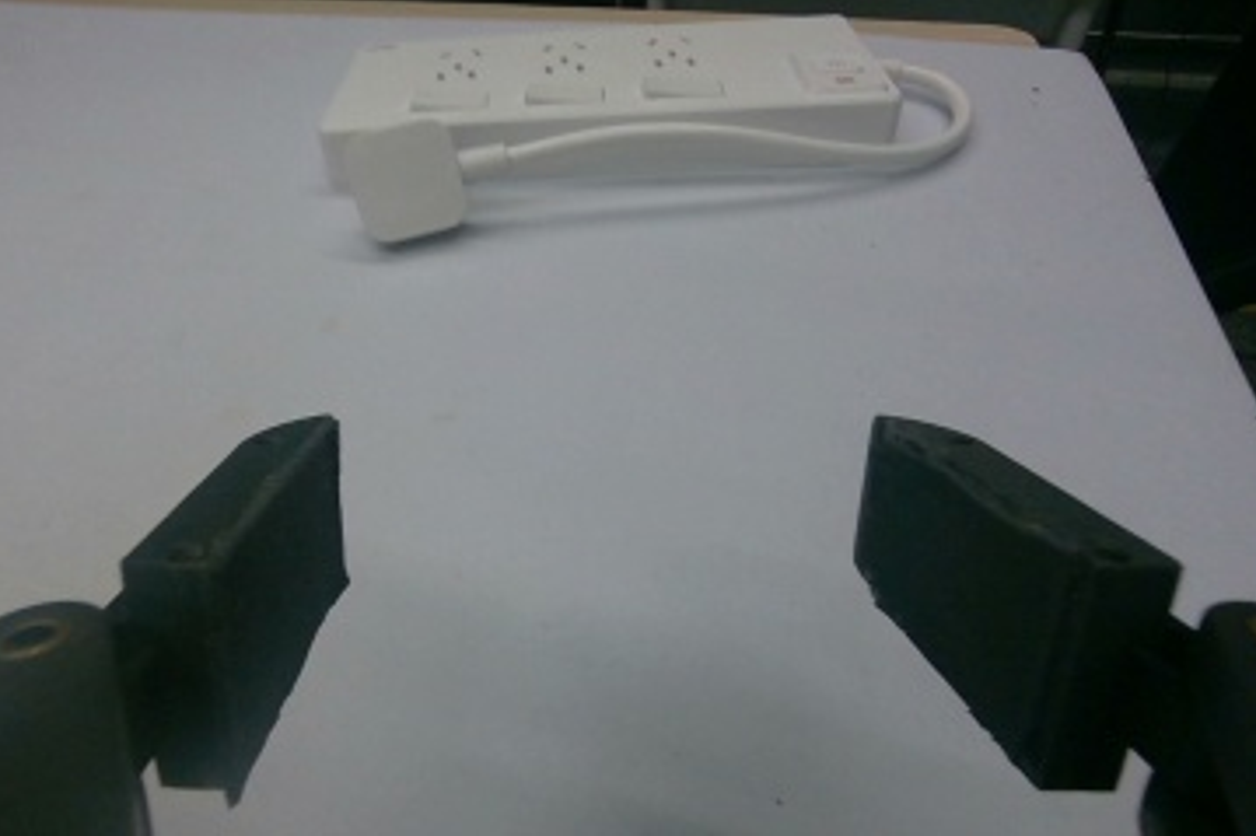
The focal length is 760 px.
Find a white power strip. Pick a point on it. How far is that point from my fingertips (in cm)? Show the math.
Where the fingertips would meet: pixel (590, 474), depth ≈ 11.2 cm
White power strip: pixel (750, 92), depth ≈ 27.9 cm
Forward = object depth − fingertip depth = 27.9 − 11.2 = 16.7 cm
Right of the fingertips ≈ 7.3 cm
Down from the fingertips ≈ -12.8 cm
Distance = √(forward² + right² + down²) = √(16.7² + 7.3² + (-12.8)²) = 22.3 cm
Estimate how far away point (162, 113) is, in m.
0.364
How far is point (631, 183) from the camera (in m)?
0.285
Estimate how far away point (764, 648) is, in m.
0.153
